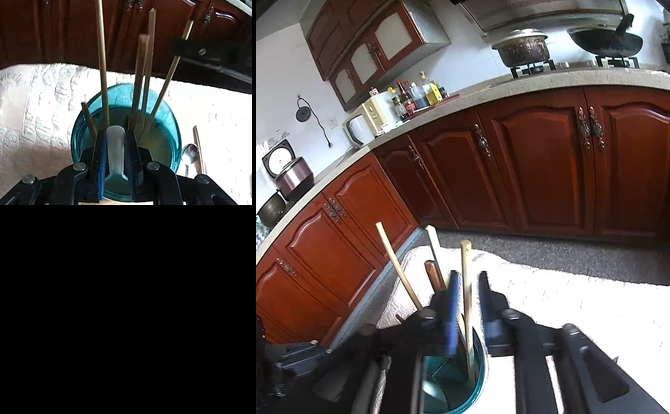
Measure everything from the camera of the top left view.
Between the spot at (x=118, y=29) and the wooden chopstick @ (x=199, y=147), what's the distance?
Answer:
685 mm
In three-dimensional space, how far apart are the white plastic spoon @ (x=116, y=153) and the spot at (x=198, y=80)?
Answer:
1170 mm
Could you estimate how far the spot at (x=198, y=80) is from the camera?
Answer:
1139 mm
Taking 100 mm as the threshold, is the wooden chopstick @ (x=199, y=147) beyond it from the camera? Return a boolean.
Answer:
true
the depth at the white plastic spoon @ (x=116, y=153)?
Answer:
123 mm
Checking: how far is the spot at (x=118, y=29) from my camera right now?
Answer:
777 mm
